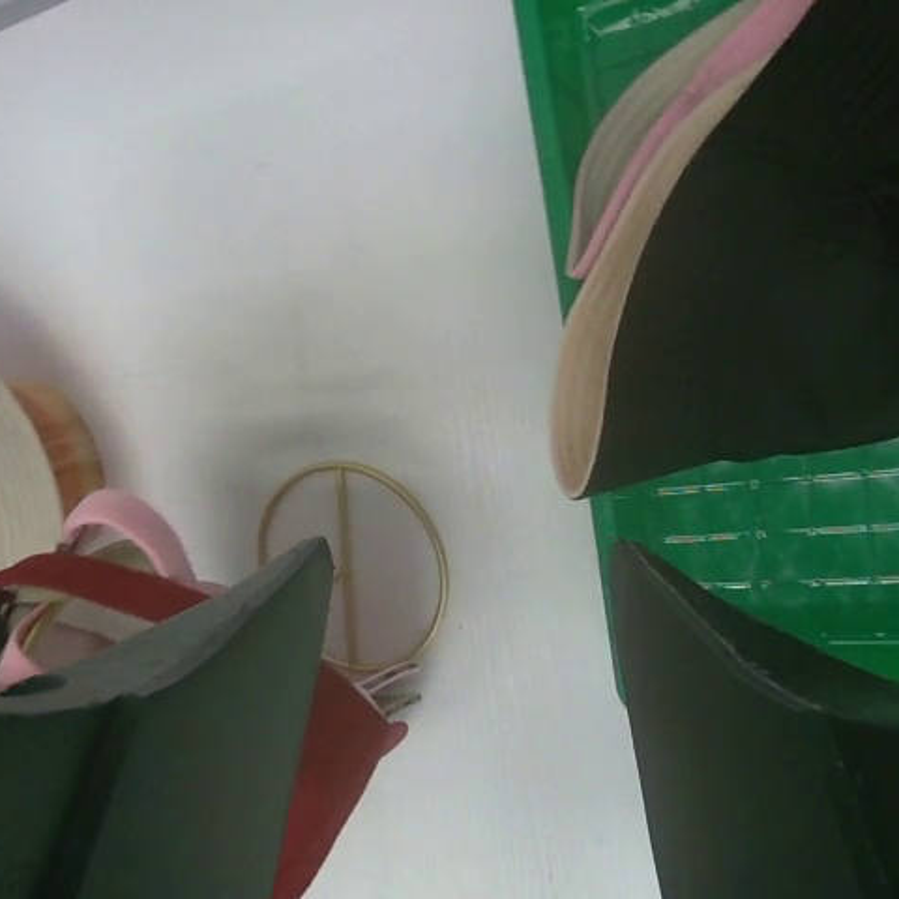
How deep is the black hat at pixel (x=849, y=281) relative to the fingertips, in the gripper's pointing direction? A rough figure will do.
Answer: About 16 centimeters
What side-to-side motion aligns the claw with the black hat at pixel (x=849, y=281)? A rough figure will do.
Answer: Right by 16 centimeters
